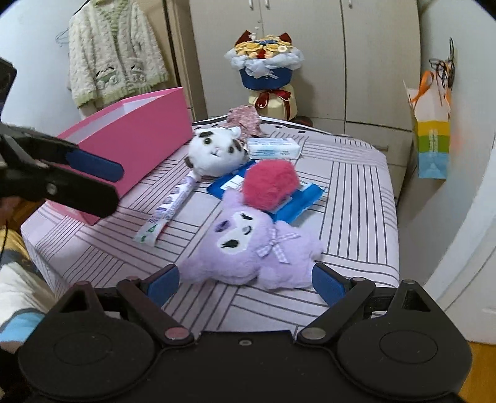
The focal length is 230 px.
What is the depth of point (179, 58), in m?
1.087
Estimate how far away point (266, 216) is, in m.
0.205
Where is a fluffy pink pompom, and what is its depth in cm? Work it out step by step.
Location: (271, 179)
Endpoints: (244, 203), (291, 163)
Span in pixels = sqrt((291 - 244)^2 + (203 - 163)^2) = 62 px
Real span ≈ 5.9 cm
Distance from the camera = focal length * real span / span in pixels = 230 * 5.9 / 62 = 21.9 cm
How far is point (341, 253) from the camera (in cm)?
20.5
